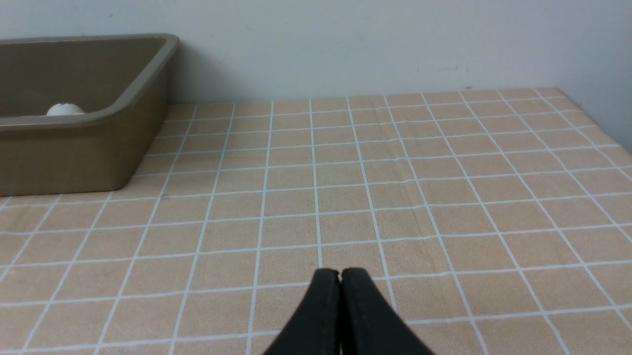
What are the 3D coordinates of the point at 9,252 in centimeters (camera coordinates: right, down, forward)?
(-25.6, 5.4, 36.3)

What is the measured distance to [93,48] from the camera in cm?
52.8

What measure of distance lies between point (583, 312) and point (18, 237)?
1.432 feet

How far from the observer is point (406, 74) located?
57.4cm

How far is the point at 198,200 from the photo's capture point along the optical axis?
409 millimetres

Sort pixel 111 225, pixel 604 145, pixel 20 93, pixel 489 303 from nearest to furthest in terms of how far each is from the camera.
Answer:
pixel 489 303 < pixel 111 225 < pixel 604 145 < pixel 20 93

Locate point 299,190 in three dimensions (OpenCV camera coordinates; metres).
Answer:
(-0.025, 0.004, 0.416)

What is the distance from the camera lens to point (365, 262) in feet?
1.102

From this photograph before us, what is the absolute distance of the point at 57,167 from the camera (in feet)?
1.302

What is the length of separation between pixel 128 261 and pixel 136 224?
46 mm

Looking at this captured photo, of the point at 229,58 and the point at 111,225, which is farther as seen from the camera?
the point at 229,58

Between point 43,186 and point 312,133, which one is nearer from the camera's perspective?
point 43,186

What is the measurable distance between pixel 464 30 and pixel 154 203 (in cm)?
40.4

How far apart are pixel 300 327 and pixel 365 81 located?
52.2 centimetres

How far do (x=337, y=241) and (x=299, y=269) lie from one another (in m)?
0.042

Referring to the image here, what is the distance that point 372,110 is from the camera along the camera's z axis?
54.6 centimetres

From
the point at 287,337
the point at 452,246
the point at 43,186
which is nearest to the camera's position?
the point at 287,337

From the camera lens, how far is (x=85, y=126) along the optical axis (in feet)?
1.159

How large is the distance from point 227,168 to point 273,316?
0.197 meters

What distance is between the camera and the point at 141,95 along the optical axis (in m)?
0.399

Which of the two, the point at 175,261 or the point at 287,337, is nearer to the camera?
the point at 287,337

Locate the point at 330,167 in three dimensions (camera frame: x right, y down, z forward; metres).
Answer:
(0.005, -0.018, 0.446)

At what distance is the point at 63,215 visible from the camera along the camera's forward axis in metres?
0.401
